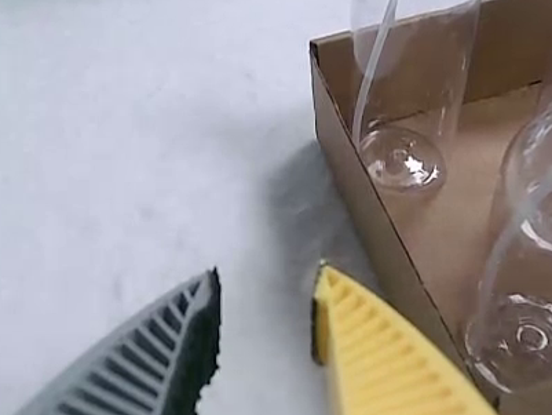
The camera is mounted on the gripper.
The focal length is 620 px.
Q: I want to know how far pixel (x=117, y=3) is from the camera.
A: 0.356 metres
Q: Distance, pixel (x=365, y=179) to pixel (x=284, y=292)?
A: 0.062 metres
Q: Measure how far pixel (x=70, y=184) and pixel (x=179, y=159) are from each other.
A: 0.051 metres
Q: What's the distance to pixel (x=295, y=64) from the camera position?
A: 0.323 metres
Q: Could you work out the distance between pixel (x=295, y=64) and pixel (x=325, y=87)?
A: 0.091 metres
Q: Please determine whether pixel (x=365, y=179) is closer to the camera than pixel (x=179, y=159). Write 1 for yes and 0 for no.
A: 1
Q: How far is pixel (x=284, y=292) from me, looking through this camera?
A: 0.253 metres
